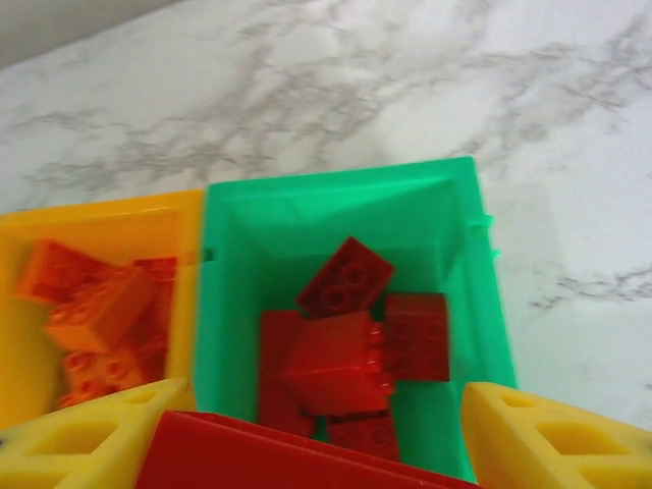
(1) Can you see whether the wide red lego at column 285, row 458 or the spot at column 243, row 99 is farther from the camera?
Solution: spot at column 243, row 99
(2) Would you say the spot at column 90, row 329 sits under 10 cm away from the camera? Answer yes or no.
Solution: No
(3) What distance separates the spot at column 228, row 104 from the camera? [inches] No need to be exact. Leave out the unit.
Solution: 12
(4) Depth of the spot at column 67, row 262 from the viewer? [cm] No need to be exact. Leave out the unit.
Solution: 22
